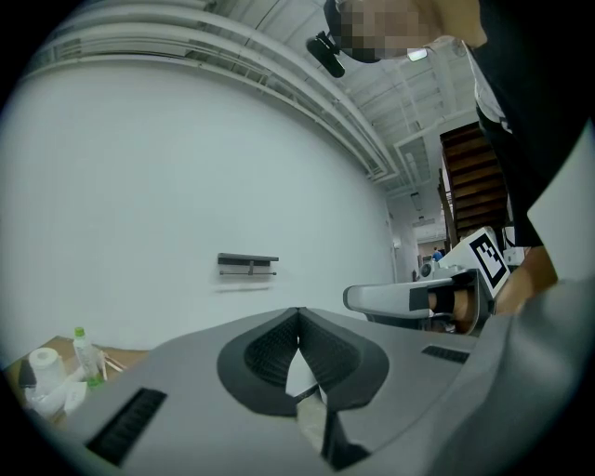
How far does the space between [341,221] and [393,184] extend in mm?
2476

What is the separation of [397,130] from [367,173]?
2.814 feet

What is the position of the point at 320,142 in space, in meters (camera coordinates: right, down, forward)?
(0.275, -1.112, 1.425)

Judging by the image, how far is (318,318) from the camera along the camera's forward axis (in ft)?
0.292

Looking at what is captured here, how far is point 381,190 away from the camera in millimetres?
2696

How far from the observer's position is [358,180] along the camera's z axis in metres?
1.876

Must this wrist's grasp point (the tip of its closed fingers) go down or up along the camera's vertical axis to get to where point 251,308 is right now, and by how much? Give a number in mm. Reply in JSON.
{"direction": "down", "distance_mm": 303}

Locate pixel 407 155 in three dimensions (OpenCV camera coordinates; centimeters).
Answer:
(176.4, -132.6, 169.4)

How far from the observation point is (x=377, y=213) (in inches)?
85.08

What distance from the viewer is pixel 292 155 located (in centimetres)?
107.2

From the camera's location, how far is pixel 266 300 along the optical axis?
0.723 m

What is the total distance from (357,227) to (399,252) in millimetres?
2023

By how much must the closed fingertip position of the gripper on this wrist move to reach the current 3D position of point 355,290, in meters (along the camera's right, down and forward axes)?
(0.049, -0.003, 0.016)

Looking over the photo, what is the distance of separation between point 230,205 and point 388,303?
0.763 meters

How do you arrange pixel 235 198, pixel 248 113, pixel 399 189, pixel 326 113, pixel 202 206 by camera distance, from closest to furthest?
1. pixel 202 206
2. pixel 235 198
3. pixel 248 113
4. pixel 326 113
5. pixel 399 189

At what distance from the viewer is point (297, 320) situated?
0.325ft

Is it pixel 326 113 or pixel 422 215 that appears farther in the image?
pixel 422 215

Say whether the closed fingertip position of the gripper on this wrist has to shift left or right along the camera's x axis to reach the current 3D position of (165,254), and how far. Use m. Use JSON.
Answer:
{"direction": "left", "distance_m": 0.564}

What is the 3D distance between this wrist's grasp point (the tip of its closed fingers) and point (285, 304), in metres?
0.765

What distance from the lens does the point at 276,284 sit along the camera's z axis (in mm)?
781

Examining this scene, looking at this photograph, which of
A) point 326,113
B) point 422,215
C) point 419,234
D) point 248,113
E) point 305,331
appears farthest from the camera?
point 419,234

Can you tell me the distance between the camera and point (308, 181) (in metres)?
1.130

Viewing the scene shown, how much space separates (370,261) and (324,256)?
89.4cm

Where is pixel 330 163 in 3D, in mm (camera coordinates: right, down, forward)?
(385, -859, 1454)

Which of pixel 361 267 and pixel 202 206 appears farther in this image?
pixel 361 267

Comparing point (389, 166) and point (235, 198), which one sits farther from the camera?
point (389, 166)

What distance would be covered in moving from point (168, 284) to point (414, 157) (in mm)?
3488
